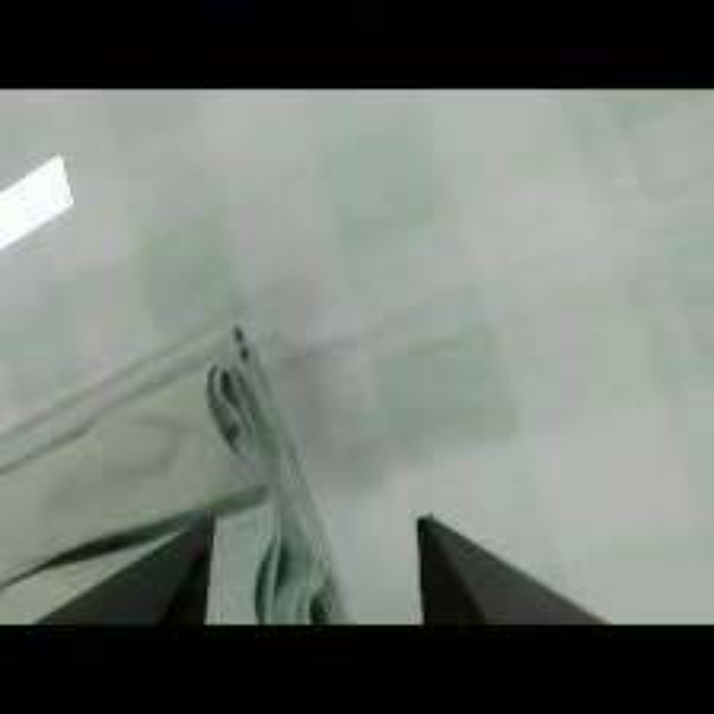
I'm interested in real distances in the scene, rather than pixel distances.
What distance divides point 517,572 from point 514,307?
100 millimetres

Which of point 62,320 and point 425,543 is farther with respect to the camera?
point 62,320

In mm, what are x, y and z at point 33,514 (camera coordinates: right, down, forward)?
(-116, 49, 307)

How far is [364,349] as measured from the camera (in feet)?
0.817

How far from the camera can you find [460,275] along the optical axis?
0.237 metres

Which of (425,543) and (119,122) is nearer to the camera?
(425,543)

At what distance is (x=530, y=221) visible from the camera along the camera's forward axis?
22.8 centimetres

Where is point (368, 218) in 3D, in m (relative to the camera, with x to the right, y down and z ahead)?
(0.020, -0.062, 0.252)

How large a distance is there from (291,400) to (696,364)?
127mm

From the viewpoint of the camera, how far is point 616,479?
214mm

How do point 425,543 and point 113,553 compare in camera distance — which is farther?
point 113,553

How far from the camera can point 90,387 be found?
0.987 feet

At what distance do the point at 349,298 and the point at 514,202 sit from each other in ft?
0.203

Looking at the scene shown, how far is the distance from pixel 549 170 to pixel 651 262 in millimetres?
42

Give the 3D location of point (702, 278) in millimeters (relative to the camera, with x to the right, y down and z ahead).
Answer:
(111, -34, 207)

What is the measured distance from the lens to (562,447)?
22.1 centimetres

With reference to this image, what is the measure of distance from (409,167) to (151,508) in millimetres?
157

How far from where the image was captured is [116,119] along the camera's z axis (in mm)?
303

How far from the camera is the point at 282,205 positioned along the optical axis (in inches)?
10.48

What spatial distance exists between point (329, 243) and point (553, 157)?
3.05 inches

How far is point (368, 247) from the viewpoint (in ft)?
0.824
